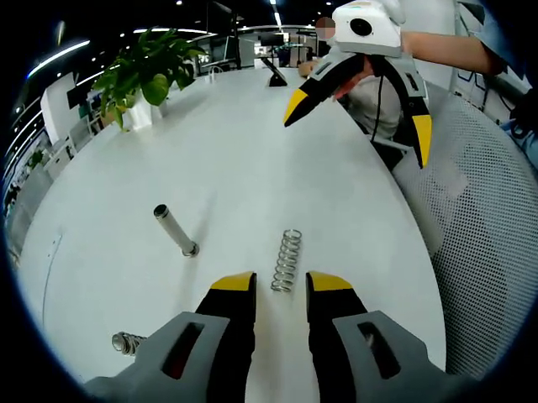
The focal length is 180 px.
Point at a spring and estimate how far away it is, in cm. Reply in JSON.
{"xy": [287, 260], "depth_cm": 13.2}
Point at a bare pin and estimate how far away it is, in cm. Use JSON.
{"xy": [175, 230], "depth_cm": 11.7}
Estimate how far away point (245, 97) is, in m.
0.49
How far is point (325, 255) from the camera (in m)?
0.14
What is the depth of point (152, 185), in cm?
21.3
